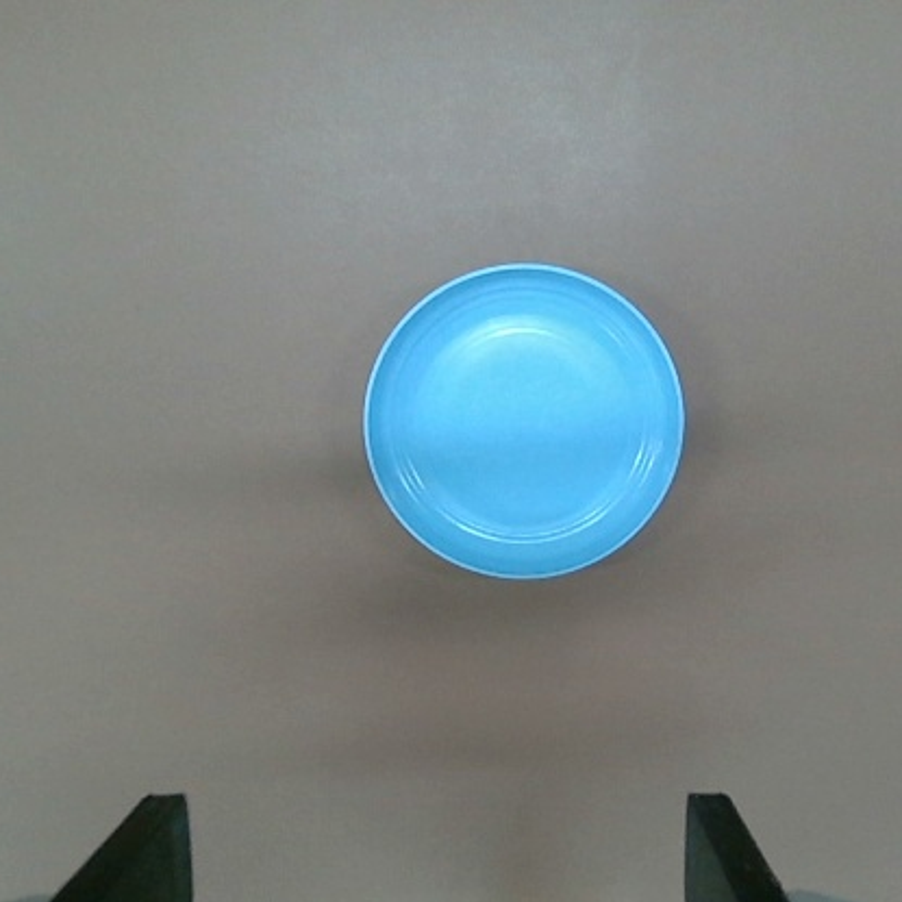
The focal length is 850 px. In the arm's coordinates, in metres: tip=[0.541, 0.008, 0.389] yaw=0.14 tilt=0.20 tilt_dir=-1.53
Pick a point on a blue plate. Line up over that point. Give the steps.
Blue plate: pixel (522, 396)
Going straight down, the gripper lands at: (488, 418)
Error right in the image ~ 0.022 m
Error up in the image ~ 0.013 m
Image right, in the arm's axes = (cos(yaw), sin(yaw)) = (cos(0.14), sin(0.14)) = (0.990, 0.140)
Image up, in the arm's axes = (-sin(yaw), cos(yaw)) = (-0.140, 0.990)
Move = error right * image right + error up * image up = 0.022 * (0.990, 0.140) + 0.013 * (-0.140, 0.990) = (0.020, 0.016) m
Goal = tip + move = (0.541, 0.008) + (0.020, 0.016) = (0.561, 0.024) m
Length of the move = sqrt(0.020**2 + 0.016**2) = 0.026 m
Lined up before moving (within 0.02 m)? 0.026 >= 0.02, so no
